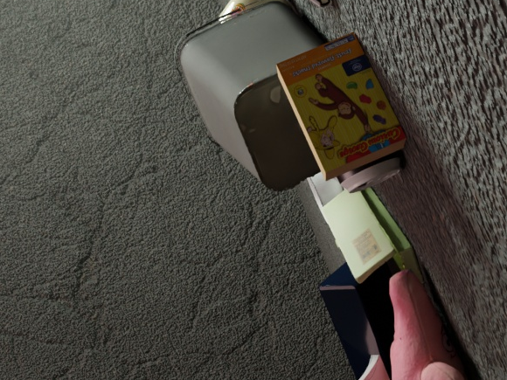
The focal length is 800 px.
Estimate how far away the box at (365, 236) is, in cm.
112.7
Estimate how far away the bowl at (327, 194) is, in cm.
145.5
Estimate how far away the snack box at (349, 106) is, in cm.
83.3
